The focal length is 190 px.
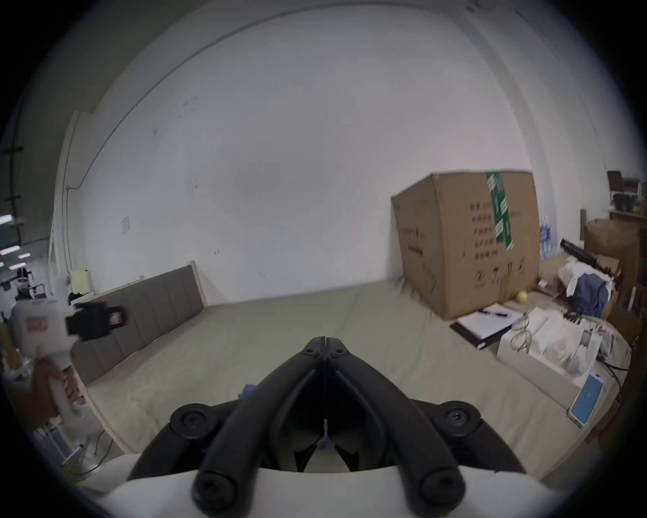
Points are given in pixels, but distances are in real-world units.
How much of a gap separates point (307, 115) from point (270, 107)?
0.29 m

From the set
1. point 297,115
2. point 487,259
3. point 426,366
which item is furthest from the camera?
point 297,115

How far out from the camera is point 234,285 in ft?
4.25

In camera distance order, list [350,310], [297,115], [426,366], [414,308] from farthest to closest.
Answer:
[297,115] > [350,310] > [414,308] > [426,366]

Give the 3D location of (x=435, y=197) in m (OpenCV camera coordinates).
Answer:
(0.347, -0.192, 0.510)

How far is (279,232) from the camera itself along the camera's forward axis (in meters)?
1.19

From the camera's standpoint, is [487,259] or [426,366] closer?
[426,366]

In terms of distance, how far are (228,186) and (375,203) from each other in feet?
3.24

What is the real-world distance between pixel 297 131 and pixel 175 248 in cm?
132.4

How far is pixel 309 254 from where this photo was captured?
1196mm

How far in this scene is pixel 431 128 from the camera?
94.6 cm

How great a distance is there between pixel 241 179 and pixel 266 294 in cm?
80.8

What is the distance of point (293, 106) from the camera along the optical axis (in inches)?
40.27

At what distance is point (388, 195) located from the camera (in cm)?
108.1

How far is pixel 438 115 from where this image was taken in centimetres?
91.1

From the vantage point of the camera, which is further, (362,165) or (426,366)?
(362,165)

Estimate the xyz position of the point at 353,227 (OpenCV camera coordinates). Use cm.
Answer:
(18.6, -19.4, 113.9)

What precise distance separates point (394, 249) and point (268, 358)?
0.93 metres

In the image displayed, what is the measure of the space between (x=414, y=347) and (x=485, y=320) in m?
0.27

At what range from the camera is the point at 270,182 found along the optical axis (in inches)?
44.84

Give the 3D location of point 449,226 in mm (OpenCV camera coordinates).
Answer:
(390, -103, 507)

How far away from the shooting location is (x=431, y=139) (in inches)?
37.96

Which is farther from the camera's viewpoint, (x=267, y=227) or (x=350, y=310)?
(x=267, y=227)
